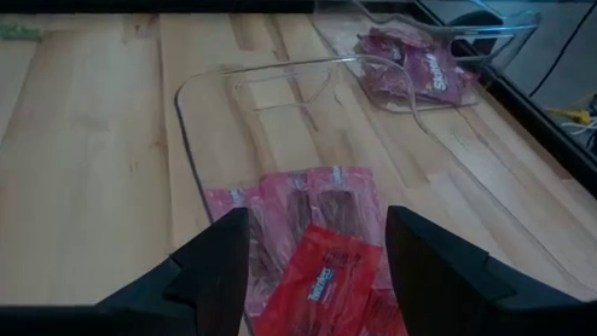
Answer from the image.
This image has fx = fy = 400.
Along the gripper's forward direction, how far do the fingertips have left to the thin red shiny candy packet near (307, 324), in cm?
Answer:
About 8.8cm.
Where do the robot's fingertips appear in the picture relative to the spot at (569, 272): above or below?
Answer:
Above.
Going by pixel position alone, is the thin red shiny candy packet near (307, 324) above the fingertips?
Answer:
No.
